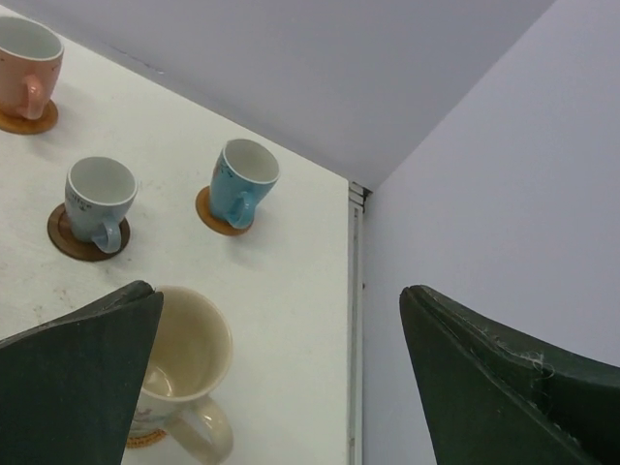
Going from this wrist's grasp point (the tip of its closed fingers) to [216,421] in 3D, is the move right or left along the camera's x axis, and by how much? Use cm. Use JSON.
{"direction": "left", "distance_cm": 6.0}

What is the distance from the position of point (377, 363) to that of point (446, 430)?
0.53m

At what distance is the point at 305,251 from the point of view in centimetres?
65.1

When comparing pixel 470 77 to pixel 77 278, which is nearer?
pixel 77 278

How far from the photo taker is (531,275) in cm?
44.3

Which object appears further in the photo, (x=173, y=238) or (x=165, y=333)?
(x=173, y=238)

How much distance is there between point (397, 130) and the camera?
776 millimetres

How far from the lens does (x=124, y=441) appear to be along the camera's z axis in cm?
11.0

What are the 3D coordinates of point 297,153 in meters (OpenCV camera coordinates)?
(-0.025, -0.156, 0.832)

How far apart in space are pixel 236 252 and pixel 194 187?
121 mm

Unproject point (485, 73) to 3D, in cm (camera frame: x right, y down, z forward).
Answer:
(28.0, -25.4, 68.2)

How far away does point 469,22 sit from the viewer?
2.074 feet

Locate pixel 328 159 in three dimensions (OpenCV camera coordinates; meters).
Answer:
(0.036, -0.145, 0.838)

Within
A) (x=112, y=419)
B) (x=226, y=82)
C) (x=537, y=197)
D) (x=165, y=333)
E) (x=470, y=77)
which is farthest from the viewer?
(x=226, y=82)

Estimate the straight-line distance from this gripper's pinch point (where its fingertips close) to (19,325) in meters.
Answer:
0.37

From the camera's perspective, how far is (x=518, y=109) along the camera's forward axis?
570 mm

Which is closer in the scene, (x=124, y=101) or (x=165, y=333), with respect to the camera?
(x=165, y=333)

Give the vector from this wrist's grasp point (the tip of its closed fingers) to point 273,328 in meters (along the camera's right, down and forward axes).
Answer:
(-0.036, 0.105, 0.388)

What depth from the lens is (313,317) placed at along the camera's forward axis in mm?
582

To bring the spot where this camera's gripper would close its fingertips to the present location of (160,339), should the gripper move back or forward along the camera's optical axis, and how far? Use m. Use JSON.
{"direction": "forward", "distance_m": 0.239}

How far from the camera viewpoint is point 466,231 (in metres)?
0.56

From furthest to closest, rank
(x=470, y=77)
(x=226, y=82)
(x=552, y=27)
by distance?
(x=226, y=82) > (x=470, y=77) > (x=552, y=27)

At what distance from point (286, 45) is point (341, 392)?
0.53 m

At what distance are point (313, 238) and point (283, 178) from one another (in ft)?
0.42

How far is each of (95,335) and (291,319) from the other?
47.7cm

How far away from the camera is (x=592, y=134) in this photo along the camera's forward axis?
447 millimetres

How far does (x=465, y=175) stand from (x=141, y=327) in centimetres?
57.1
